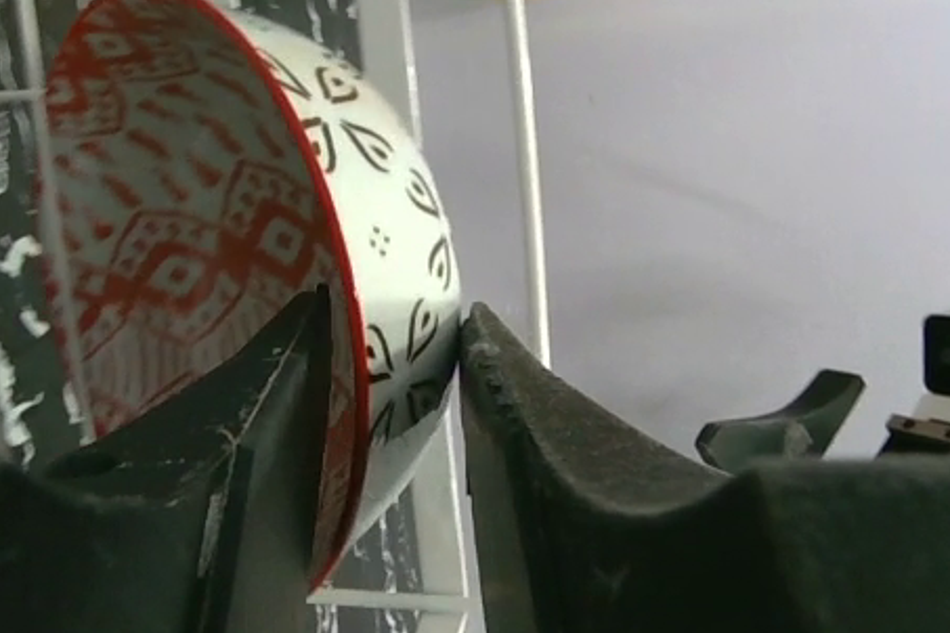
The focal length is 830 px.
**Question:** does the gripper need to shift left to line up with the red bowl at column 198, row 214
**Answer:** Yes.

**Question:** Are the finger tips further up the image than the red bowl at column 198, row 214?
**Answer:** No.

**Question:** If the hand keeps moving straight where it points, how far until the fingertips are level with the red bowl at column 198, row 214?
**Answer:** 1.4 in.

